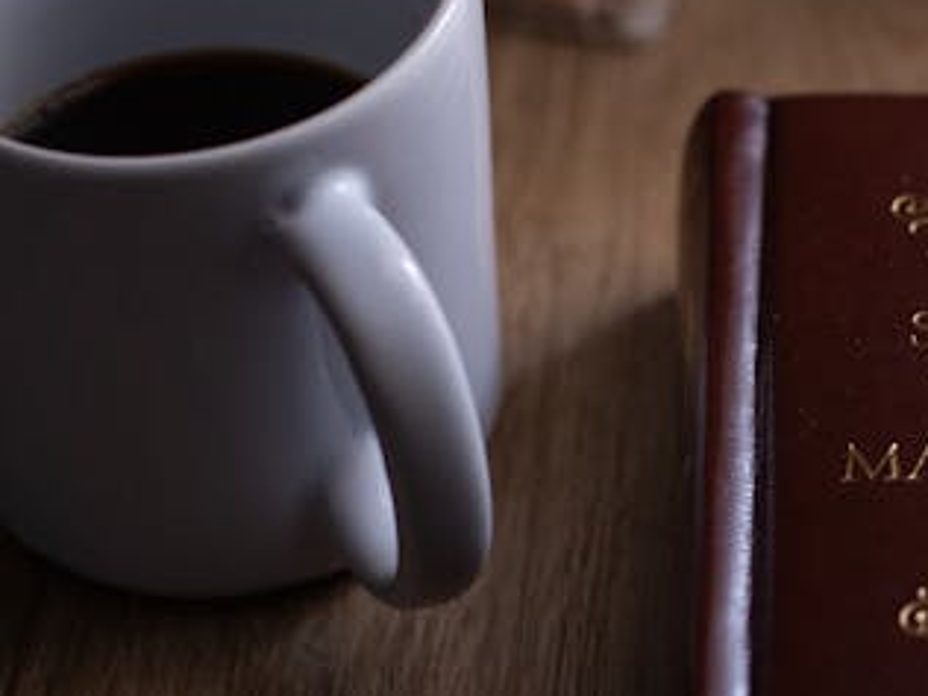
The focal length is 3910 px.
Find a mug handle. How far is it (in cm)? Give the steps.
Position in the image: (394, 397)
Opposite edges: (339, 171), (441, 597)
Apparent size = √((441 - 339)² + (597 - 171)²) = 438 px
Real size ≈ 7.1 cm
Distance = focal length · real size / apparent size = 3910 · 7.1 / 438 = 63.4 cm
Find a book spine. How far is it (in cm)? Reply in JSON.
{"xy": [723, 553], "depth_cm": 65.2}
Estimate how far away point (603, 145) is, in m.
0.817
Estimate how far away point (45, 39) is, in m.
0.718
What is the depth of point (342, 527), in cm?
67.4
